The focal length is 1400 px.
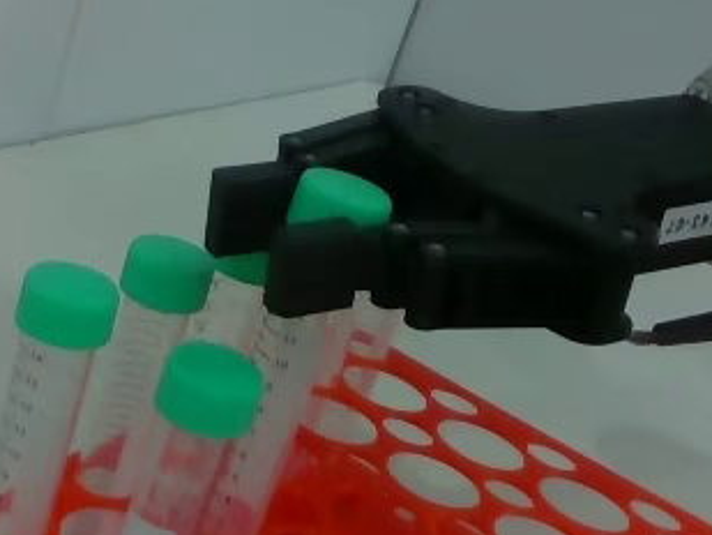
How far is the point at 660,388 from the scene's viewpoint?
687 mm

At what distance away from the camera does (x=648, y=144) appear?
334mm

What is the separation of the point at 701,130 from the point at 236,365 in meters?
0.134

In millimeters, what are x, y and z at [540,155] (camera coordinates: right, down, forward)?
(41, -25, 321)

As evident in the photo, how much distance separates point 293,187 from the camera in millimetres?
320

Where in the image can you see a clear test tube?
[335, 199]

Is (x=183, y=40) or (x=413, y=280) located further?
(x=183, y=40)

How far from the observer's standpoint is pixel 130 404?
334mm

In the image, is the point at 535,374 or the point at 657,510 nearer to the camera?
the point at 657,510

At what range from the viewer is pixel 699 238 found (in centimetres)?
32.7

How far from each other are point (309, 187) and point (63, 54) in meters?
0.401

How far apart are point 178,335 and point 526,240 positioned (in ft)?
0.278

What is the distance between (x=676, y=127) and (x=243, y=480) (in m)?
0.132

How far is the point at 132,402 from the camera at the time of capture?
0.334m

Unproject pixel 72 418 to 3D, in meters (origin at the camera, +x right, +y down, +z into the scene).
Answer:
(-0.062, 0.033, 0.302)

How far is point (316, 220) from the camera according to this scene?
295 millimetres

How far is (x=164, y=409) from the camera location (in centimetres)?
27.7

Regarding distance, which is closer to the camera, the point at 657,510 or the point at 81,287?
the point at 81,287
